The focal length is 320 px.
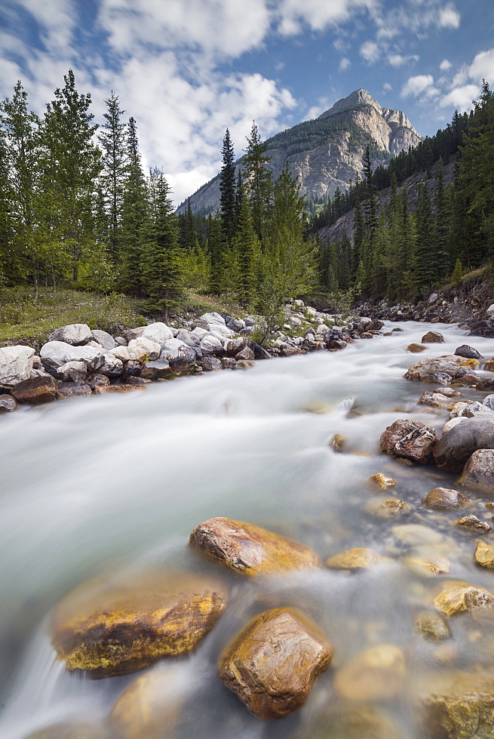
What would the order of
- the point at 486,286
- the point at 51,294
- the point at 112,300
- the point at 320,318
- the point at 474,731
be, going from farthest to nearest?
the point at 320,318
the point at 486,286
the point at 51,294
the point at 112,300
the point at 474,731

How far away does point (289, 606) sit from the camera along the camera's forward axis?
10.0 feet

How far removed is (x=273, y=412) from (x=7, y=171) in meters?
19.8

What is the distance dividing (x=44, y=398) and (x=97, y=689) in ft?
27.1

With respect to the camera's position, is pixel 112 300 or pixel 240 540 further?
pixel 112 300

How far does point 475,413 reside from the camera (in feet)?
18.8

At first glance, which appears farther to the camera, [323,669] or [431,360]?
[431,360]

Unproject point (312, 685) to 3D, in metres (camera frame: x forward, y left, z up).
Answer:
(2.41, -0.48, -2.33)

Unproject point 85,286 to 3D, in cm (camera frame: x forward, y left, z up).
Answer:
(1899, 948, 489)

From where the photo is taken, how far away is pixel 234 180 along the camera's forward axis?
1711 inches

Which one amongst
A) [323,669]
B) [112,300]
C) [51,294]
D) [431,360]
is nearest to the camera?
[323,669]

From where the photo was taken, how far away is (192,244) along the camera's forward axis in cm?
4615

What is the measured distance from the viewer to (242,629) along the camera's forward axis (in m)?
2.85

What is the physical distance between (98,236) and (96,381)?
46.1ft

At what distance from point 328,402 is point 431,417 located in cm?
289

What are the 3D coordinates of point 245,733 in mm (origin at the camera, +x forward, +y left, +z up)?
(2261, 11, -2519)

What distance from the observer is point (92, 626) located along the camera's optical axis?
277 centimetres

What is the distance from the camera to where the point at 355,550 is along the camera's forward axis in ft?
12.2

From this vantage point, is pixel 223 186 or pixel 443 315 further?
pixel 223 186

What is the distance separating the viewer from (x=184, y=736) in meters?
2.26

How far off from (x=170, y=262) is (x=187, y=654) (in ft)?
47.6

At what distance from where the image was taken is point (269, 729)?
225cm

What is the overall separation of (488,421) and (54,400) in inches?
407
